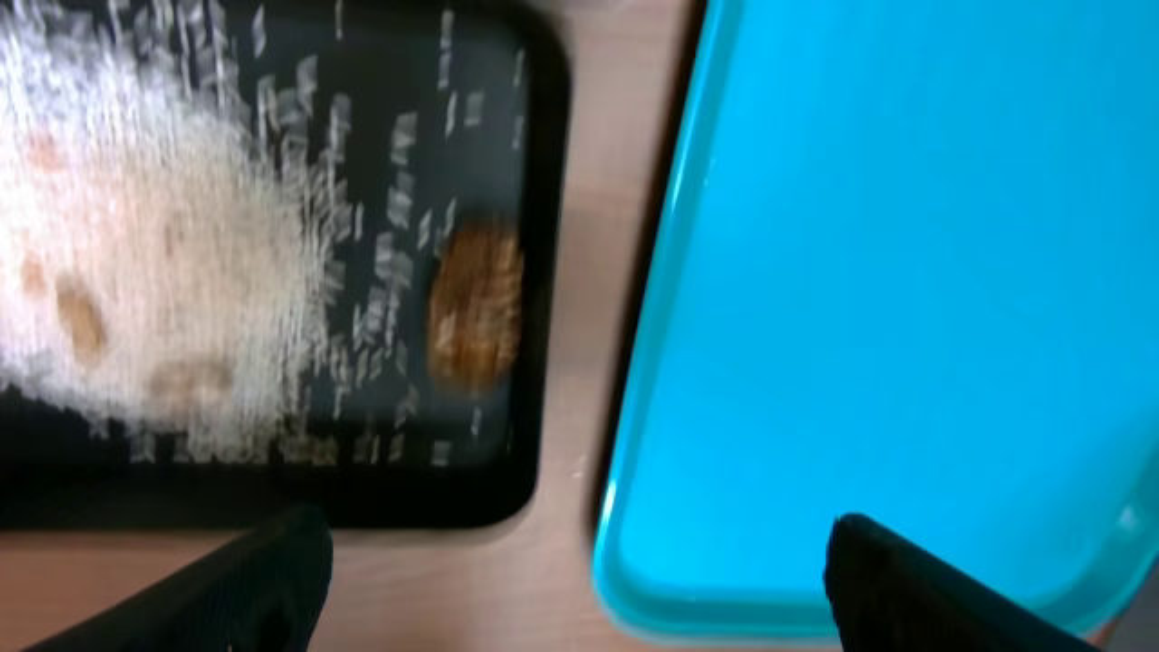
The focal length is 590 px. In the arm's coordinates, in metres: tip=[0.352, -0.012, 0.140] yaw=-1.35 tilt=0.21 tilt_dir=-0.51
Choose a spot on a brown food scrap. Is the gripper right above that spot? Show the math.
Brown food scrap: at (473, 310)
Spot straight below the gripper: (528, 311)
Error right in the picture ≈ -0.020 m
Error up in the picture ≈ 0.005 m
Picture right, in the arm's axes = (cos(yaw), sin(yaw)) = (cos(-1.35), sin(-1.35)) = (0.219, -0.976)
Picture up, in the arm's axes = (-sin(yaw), cos(yaw)) = (0.976, 0.219)
Move = error right × picture right + error up × picture up = -0.020 × (0.219, -0.976) + 0.005 × (0.976, 0.219) = (0.000, 0.021) m
New position = tip + move = (0.352, -0.012) + (0.000, 0.021) = (0.352, 0.009) m
Length of the move = √(0.000² + 0.021²) = 0.021 m
Lined up (within 0.02 m)? 0.021 ≥ 0.02, so no
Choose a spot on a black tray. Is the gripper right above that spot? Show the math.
Black tray: at (448, 479)
Spot straight below the gripper: (528, 311)
Error right in the picture ≈ -0.035 m
Error up in the picture ≈ -0.073 m
Picture right, in the arm's axes = (cos(yaw), sin(yaw)) = (cos(-1.35), sin(-1.35)) = (0.219, -0.976)
Picture up, in the arm's axes = (-sin(yaw), cos(yaw)) = (0.976, 0.219)
Move = error right × picture right + error up × picture up = -0.035 × (0.219, -0.976) + (-0.073) × (0.976, 0.219) = (-0.079, 0.018) m
New position = tip + move = (0.352, -0.012) + (-0.079, 0.018) = (0.273, 0.006) m
Length of the move = √((-0.079)² + 0.018²) = 0.081 m
Lined up (within 0.02 m)? 0.081 ≥ 0.02, so no
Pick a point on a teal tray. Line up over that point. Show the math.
Teal tray: at (895, 368)
Spot straight below the gripper: (528, 311)
Error right in the picture ≈ 0.165 m
Error up in the picture ≈ -0.034 m
Picture right, in the arm's axes = (cos(yaw), sin(yaw)) = (cos(-1.35), sin(-1.35)) = (0.219, -0.976)
Picture up, in the arm's axes = (-sin(yaw), cos(yaw)) = (0.976, 0.219)
Move = error right × picture right + error up × picture up = 0.165 × (0.219, -0.976) + (-0.034) × (0.976, 0.219) = (0.003, -0.168) m
New position = tip + move = (0.352, -0.012) + (0.003, -0.168) = (0.355, -0.180) m
Length of the move = √(0.003² + (-0.168)²) = 0.168 m
Lined up before the move (within 0.02 m)? 0.168 ≥ 0.02, so no
